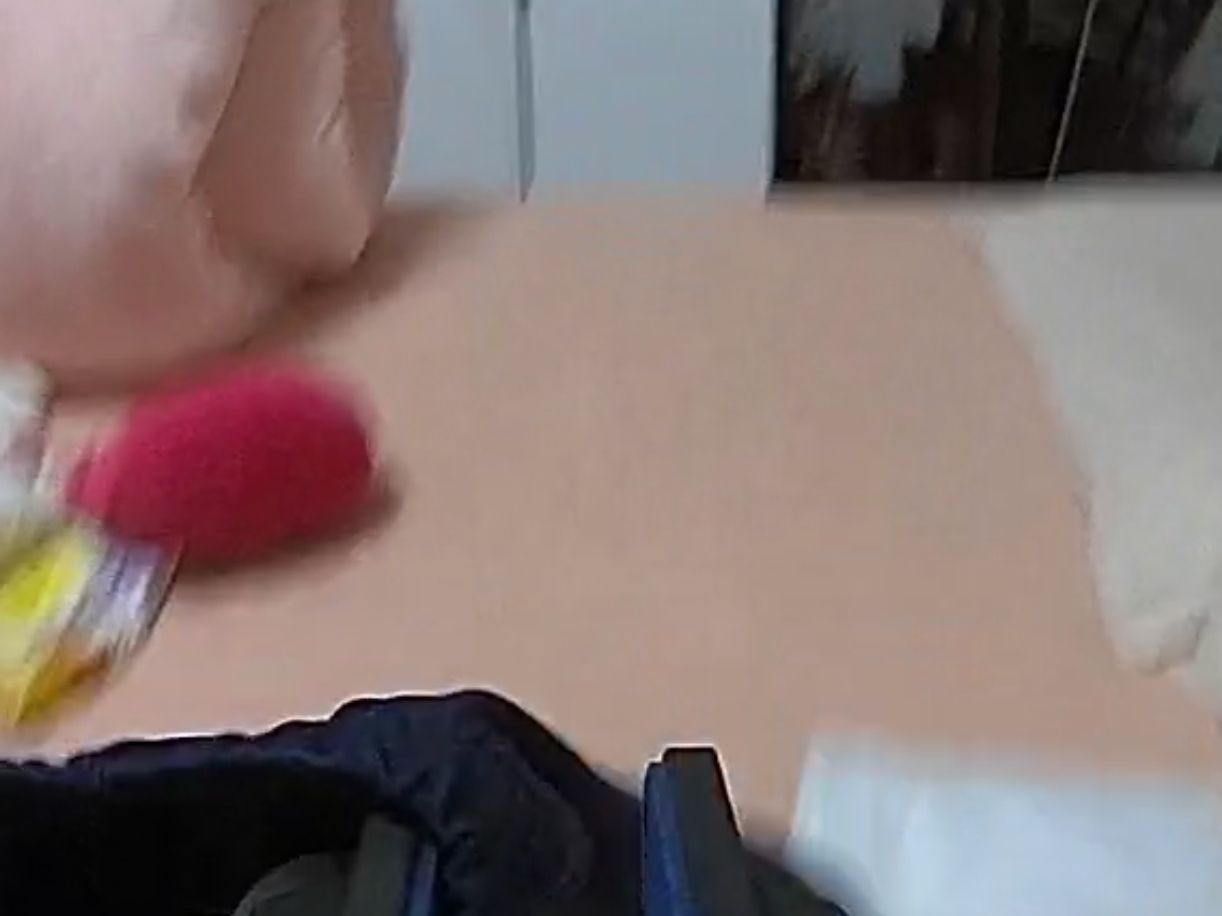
**Hey, can you tell me if the red cushion @ (259, 458) is wider than 80 mm? Reply YES or NO.**
YES

**Identify the direction, left or right, in which the red cushion @ (259, 458) must move to be horizontally centred in the picture.**
Right

